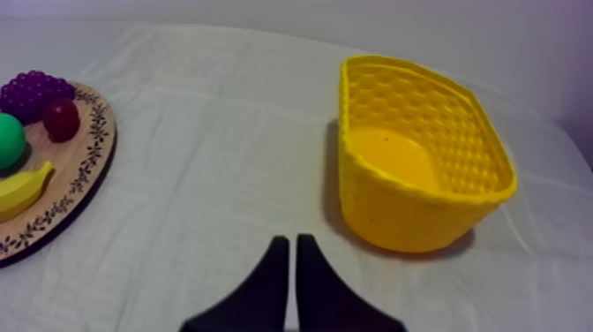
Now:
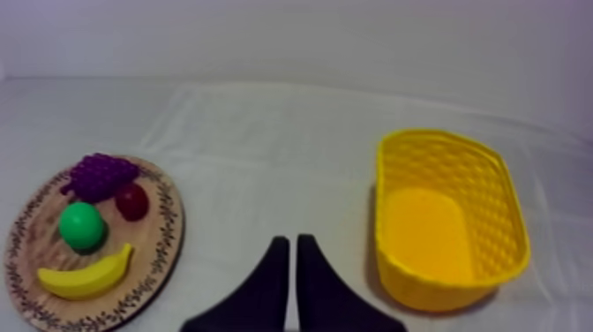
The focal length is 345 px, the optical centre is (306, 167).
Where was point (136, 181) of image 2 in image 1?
[69, 100]
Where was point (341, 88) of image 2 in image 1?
[297, 39]
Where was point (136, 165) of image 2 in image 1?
[72, 87]
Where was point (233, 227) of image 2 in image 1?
[170, 150]
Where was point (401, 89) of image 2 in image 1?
[361, 45]
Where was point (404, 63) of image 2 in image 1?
[366, 17]
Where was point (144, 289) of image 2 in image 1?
[58, 210]
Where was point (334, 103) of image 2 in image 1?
[289, 50]
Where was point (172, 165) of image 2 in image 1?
[111, 91]
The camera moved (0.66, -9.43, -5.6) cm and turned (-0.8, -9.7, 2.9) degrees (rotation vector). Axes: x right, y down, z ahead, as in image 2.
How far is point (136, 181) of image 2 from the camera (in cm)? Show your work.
Same point in image 1: (69, 100)
Lens distortion: too large to triangulate
Estimated depth: about 46.3 cm
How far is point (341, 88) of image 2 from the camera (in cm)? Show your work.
Same point in image 1: (297, 39)
Lens distortion: too large to triangulate
Estimated depth: about 65.5 cm
